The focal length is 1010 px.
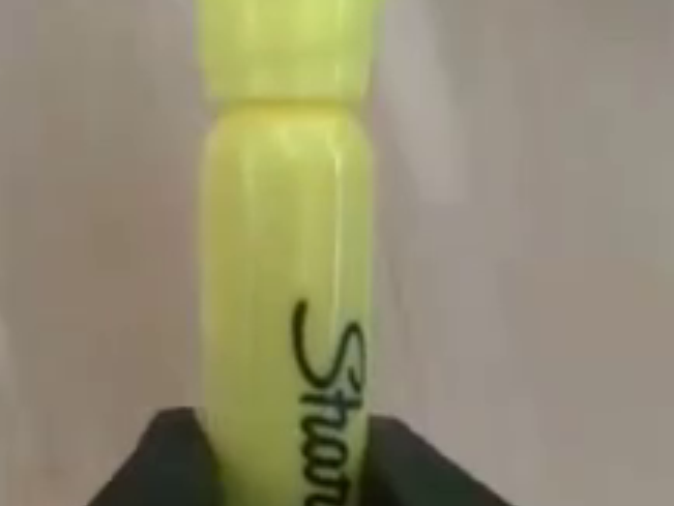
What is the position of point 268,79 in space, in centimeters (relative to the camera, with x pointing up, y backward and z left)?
(1.6, -9.2, 0.6)

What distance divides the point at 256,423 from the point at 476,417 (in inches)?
4.79

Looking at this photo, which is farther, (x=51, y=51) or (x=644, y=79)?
(x=644, y=79)

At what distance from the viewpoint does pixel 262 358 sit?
9.1 centimetres

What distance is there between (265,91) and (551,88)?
0.13 metres

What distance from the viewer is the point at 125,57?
0.19 meters

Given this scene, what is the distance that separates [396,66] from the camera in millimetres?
200

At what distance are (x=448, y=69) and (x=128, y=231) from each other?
0.07 m

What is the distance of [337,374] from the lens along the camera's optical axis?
0.301ft

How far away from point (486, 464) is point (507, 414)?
0.01m

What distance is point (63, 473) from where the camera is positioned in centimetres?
18.4

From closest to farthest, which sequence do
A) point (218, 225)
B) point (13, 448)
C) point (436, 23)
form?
point (218, 225) → point (13, 448) → point (436, 23)

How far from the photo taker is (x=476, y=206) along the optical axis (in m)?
0.20

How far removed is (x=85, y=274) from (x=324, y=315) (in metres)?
0.10

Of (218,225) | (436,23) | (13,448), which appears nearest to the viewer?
(218,225)

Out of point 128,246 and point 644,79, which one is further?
point 644,79

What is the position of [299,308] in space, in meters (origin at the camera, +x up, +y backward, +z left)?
(-0.005, -0.091, 0.004)

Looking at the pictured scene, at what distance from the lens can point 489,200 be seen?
206 mm

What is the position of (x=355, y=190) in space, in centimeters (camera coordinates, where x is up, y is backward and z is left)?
(0.6, -9.4, -0.1)

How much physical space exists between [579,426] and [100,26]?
0.12 metres

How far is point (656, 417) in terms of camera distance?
21.6cm

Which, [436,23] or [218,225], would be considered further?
[436,23]

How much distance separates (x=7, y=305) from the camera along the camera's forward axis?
0.18 metres
